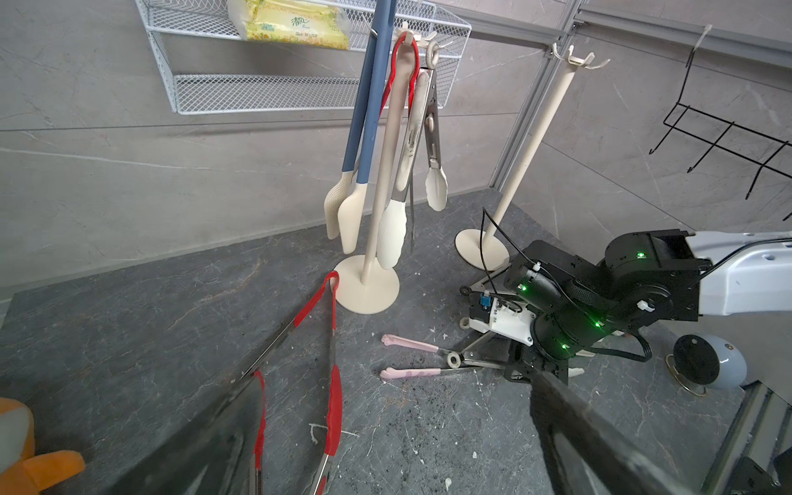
What horizontal-and-vertical displacement aligns the gripper with the rack @ [199, 93]? Give it in m. -> left by 0.261, up by 0.080
Tell me the sideways offset of the orange plush relative to the end effector. Give it in m. -> left by 0.344
What's the depth of the orange plush in this frame? Give it in m. -> 0.291
In this wrist-cam shot, should you move up or down to point straight at the orange plush? -> down
Along the approach vector, what's the offset from the TCP to the rack @ [199, 93]? Give it in m. -> 0.347
